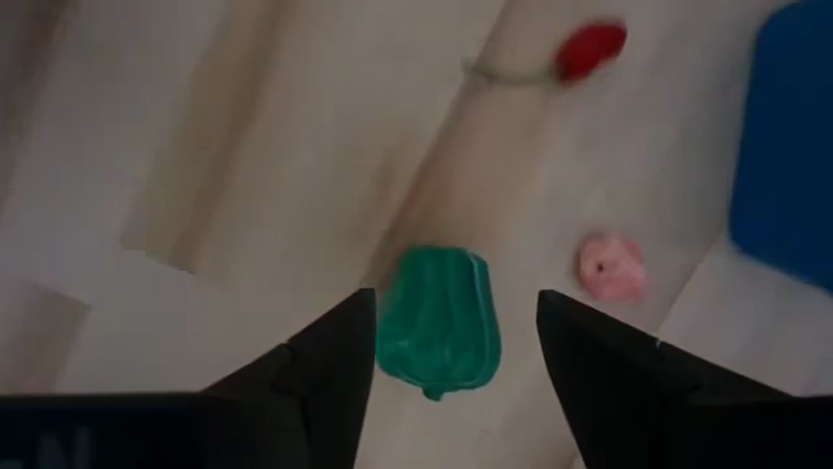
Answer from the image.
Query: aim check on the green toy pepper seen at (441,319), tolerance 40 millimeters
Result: Yep
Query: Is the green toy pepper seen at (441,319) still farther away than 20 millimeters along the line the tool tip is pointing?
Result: Yep
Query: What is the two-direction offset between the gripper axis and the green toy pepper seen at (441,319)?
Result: Left by 2 millimeters; down by 24 millimeters
